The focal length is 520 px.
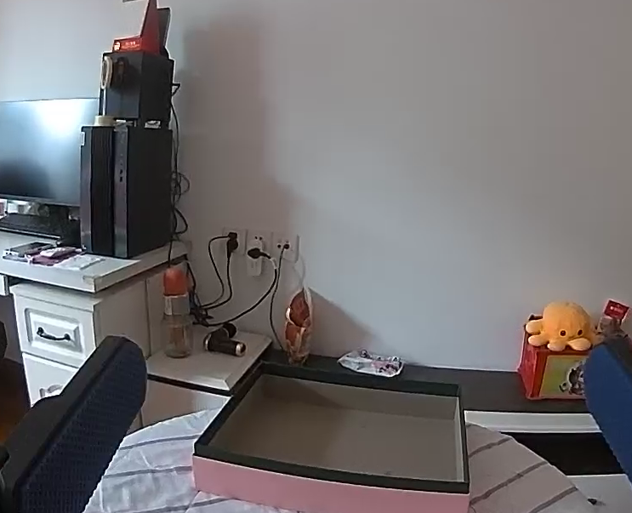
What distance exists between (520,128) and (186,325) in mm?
1152

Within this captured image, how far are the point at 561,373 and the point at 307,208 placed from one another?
0.910m

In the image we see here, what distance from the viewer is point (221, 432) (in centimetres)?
57.8

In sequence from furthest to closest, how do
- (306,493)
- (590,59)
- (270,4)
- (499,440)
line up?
1. (270,4)
2. (590,59)
3. (499,440)
4. (306,493)

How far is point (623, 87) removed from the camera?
1.357 metres

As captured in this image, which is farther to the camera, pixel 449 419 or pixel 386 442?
pixel 449 419

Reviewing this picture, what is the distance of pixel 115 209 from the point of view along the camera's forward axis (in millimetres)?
1400

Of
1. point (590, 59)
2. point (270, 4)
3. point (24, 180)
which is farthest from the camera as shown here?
point (24, 180)

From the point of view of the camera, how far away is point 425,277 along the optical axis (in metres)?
1.588

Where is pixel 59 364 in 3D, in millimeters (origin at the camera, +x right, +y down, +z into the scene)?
(-697, 306, 1286)

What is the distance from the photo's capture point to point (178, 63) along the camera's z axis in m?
1.643

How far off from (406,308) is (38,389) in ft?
3.729

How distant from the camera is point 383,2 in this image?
147.4 centimetres

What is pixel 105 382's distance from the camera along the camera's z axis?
0.097 m

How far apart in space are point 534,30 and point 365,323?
106.1 cm

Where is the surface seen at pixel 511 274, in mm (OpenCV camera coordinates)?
(595, 63, 1531)

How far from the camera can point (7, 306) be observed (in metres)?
2.025

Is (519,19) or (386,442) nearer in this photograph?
(386,442)

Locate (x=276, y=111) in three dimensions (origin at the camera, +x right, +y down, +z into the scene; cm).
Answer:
(-12.6, -44.9, 159.9)

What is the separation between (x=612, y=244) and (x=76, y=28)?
6.682ft

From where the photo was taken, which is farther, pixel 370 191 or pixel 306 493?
pixel 370 191

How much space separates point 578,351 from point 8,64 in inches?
91.29

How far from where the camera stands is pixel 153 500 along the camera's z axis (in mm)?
488
